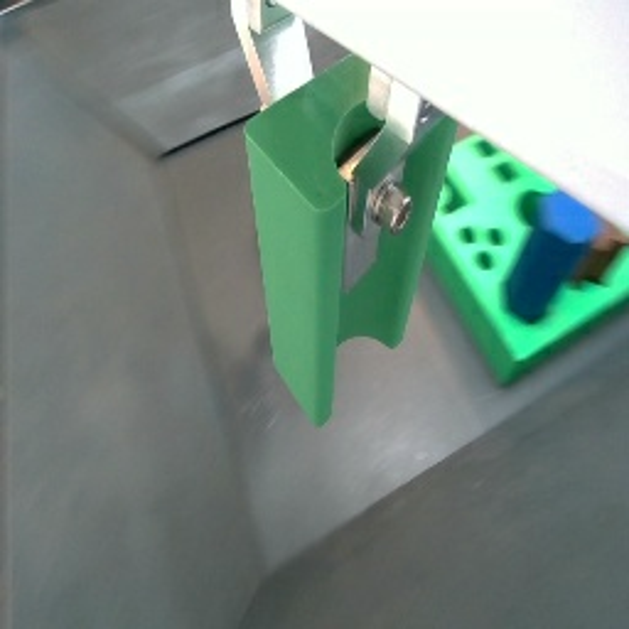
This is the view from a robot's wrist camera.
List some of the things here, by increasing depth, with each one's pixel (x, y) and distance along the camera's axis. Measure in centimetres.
gray metal plate: [524, 527], 29.1 cm
gray metal plate: [128, 509], 31.8 cm
blue cylinder: [563, 232], 32.3 cm
gray metal plate: [396, 414], 42.7 cm
green block with holes: [480, 227], 45.7 cm
gray metal plate: [168, 74], 61.0 cm

